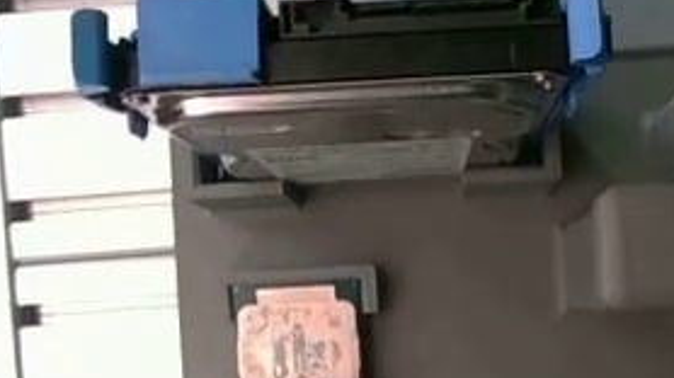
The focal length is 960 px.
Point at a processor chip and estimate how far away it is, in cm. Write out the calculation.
Pixel: (296, 333)
Edge pixels: (238, 358), (359, 352)
Apparent size = √((359 - 238)² + (358 - 352)²) = 121 px
Actual size ≈ 4.3 cm
Depth = focal length × actual size / apparent size = 960 × 4.3 / 121 = 34.1 cm
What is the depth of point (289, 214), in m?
0.355
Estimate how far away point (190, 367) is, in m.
0.357
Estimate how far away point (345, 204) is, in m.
0.355
